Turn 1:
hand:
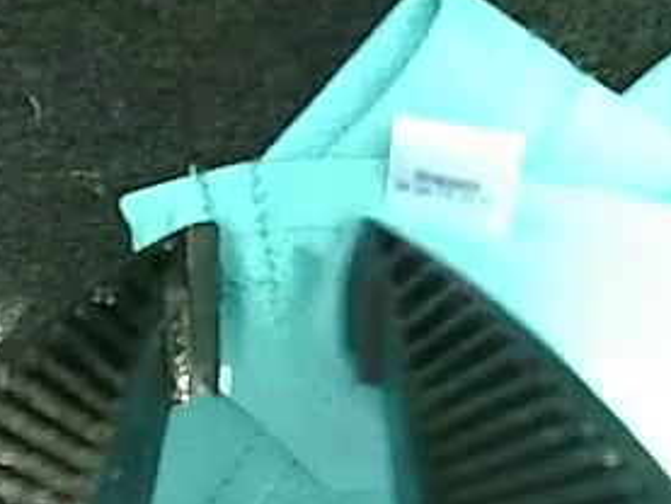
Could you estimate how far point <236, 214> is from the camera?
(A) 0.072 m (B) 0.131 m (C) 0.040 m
B
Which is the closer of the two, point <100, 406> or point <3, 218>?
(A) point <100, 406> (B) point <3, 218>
A
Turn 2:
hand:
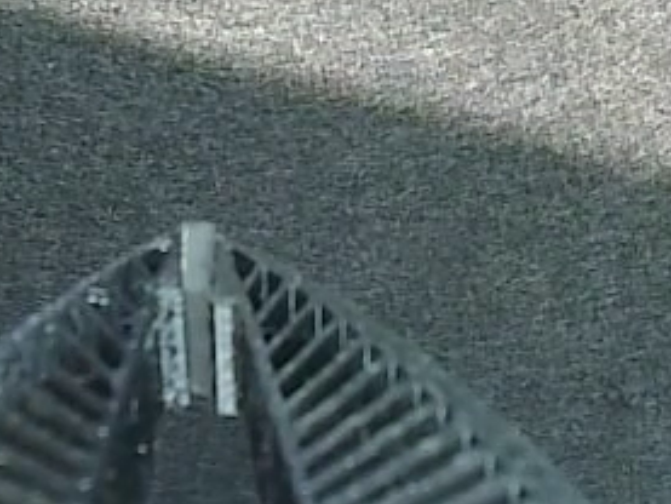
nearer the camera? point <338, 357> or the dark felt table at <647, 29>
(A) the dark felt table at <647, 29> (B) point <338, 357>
B
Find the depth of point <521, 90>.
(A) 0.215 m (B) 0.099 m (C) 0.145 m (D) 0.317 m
A
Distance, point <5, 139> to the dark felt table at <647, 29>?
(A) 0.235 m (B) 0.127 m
B
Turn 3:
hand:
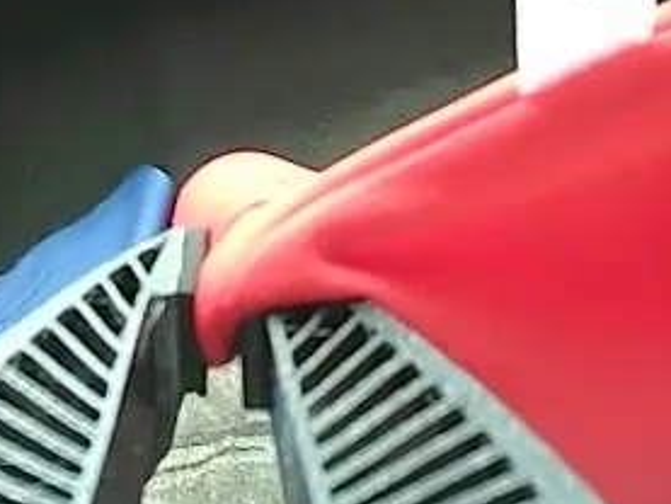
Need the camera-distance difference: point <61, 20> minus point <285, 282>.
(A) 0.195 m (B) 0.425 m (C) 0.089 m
B
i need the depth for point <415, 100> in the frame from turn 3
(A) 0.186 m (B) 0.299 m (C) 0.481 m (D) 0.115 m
C
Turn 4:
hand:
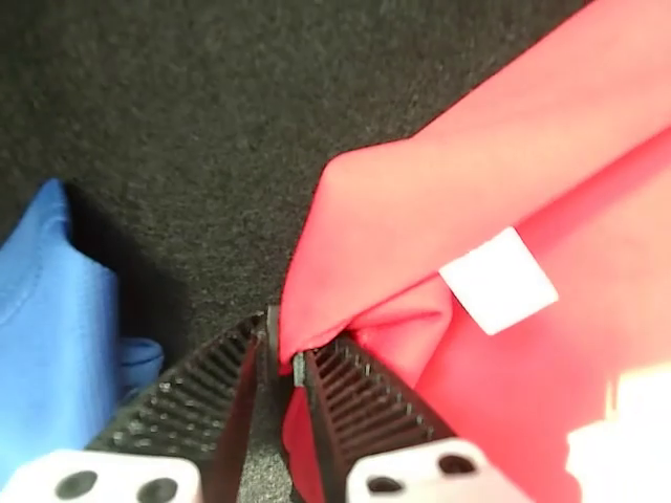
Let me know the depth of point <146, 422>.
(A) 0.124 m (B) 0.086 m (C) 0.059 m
B
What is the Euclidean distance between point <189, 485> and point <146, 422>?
0.020 m
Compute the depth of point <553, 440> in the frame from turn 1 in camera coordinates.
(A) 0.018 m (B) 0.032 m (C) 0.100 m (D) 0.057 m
C
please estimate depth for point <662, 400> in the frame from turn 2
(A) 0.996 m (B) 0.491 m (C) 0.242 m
C
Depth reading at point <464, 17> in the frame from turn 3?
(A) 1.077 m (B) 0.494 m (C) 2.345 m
B
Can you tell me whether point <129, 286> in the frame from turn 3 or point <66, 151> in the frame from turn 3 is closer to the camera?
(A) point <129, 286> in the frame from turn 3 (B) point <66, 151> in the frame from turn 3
A
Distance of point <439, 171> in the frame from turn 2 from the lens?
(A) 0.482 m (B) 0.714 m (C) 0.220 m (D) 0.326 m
C
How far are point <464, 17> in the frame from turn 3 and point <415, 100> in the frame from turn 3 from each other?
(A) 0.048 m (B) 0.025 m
A
